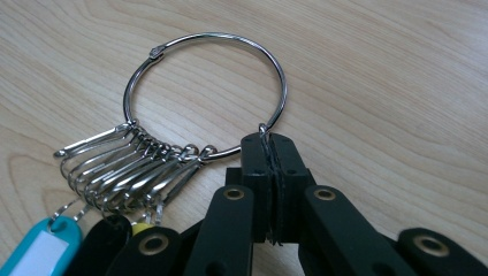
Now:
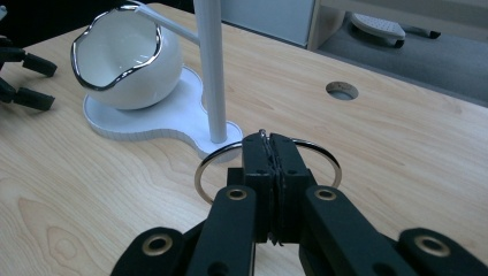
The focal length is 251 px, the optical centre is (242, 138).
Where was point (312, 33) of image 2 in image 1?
out of view
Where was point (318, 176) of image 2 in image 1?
[350, 8]
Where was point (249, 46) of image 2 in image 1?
out of view
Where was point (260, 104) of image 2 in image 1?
out of view
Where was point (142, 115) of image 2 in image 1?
out of view
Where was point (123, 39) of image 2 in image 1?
out of view
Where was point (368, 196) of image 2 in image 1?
[429, 31]
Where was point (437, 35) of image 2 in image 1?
out of view
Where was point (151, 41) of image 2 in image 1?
out of view
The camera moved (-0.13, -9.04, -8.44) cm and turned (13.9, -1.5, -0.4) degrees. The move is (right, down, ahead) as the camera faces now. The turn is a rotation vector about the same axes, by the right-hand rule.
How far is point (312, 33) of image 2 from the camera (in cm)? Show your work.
Same point in image 1: out of view, so can't triangulate
Depth ≈ 152.6 cm
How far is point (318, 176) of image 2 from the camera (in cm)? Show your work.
Same point in image 1: (350, 8)
Lens distortion: small
With the camera's turn undone = (350, 8) rotated by (-13.9, 1.5, 0.4) degrees = (349, 78)
Shift in y = 78 - 176 = -98 px
Pixels from centre = 78 - 138 = -60 px
Depth = (focal length · move down - pixels from centre · move ahead) / shift = (251 · (-9.04) - (-60) · (-8.44)) / (-98) = (-2269.04 - 506.4) / (-98) = -2775.44 / (-98) = 28.3 cm
